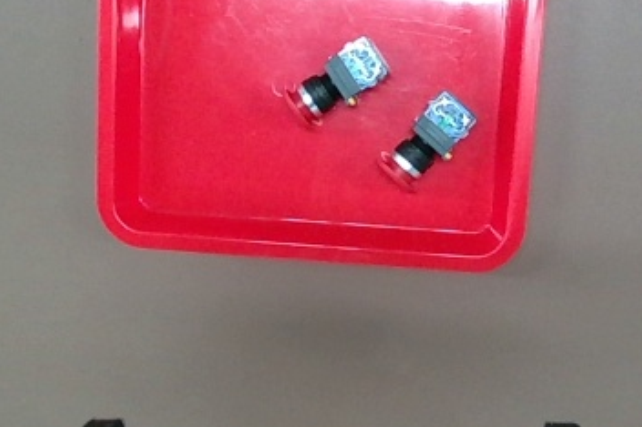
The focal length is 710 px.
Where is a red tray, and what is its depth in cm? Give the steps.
Location: (159, 90)
Endpoints: (100, 69), (536, 98)
Apparent size = sqrt((536 - 100)**2 + (98 - 69)**2) = 437 px
Physical size ~ 33.1 cm
Depth = focal length * physical size / apparent size = 710 * 33.1 / 437 = 53.8 cm
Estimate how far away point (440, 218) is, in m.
0.567
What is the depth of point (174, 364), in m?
0.595
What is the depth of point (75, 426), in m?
0.607
